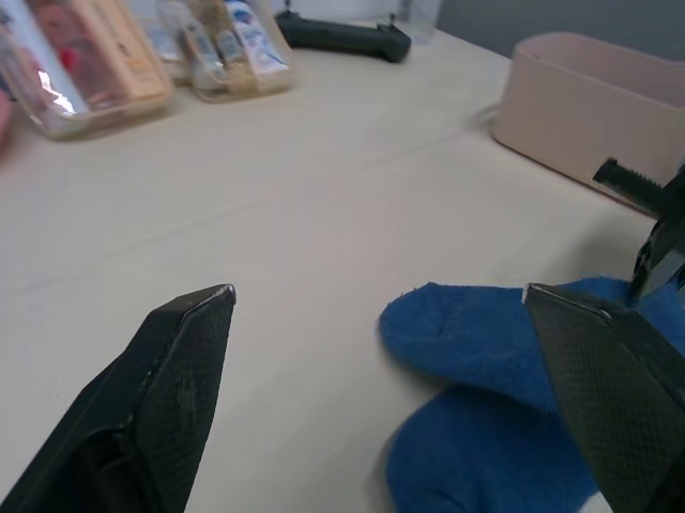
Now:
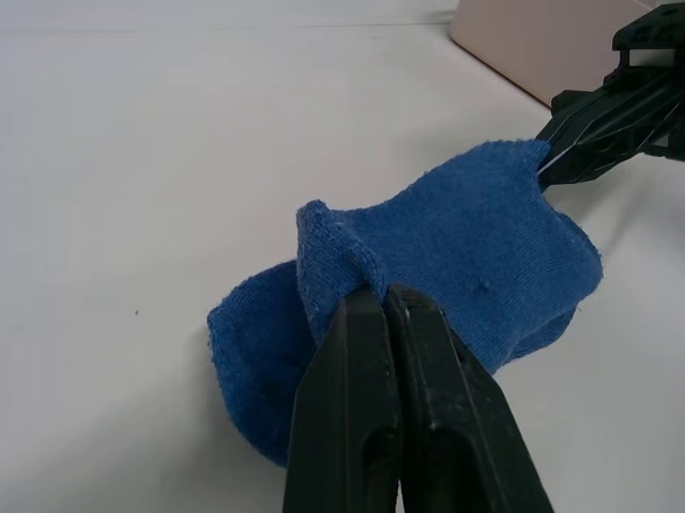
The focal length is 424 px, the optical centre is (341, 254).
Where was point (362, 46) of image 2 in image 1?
[424, 169]
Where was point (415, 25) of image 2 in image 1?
[463, 131]
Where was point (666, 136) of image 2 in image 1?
out of view
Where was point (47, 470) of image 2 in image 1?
out of view
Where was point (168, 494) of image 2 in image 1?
out of view
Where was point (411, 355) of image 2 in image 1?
on the gripper
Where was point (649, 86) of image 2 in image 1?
out of view
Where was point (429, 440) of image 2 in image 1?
on the gripper
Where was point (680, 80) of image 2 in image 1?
out of view
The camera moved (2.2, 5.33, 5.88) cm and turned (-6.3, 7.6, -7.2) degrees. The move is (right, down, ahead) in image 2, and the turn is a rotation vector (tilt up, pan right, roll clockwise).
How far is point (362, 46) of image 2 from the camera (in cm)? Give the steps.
In image 1: (424, 169)
Lens distortion: small
Without the rotation = (424, 169) rotated by (6.3, -7.6, 7.2) degrees = (381, 129)
Shift in y = 129 - 46 = 83 px
Pixels from centre = 129 - 254 = -125 px
Depth = (focal length · move down - pixels from centre · move ahead) / shift = (424 · 5.33 - (-125) · 5.88) / 83 = (2259.92 - (-735)) / 83 = 2994.92 / 83 = 36.1 cm
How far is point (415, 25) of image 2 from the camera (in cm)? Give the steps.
In image 1: (463, 131)
Lens distortion: small
Without the rotation = (463, 131) rotated by (6.3, -7.6, 7.2) degrees = (425, 97)
Shift in y = 97 - 25 = 72 px
Pixels from centre = 97 - 254 = -157 px
Depth = (focal length · move down - pixels from centre · move ahead) / shift = (424 · 5.33 - (-157) · 5.88) / 72 = (2259.92 - (-923.16)) / 72 = 3183.08 / 72 = 44.2 cm
